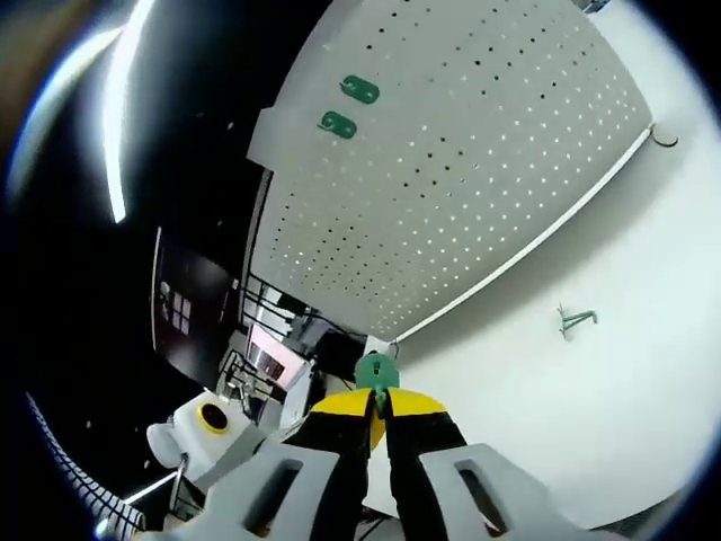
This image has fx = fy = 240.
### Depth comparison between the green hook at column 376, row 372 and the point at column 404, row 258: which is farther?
The point at column 404, row 258 is more distant.

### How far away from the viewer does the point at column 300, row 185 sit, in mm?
That's 309 mm.

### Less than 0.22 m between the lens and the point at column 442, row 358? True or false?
False

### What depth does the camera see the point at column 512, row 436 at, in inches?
Its depth is about 7.3 in.

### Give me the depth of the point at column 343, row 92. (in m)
Somewhere near 0.210 m.

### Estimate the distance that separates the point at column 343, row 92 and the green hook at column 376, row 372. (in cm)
Somewhere around 27.9 cm.

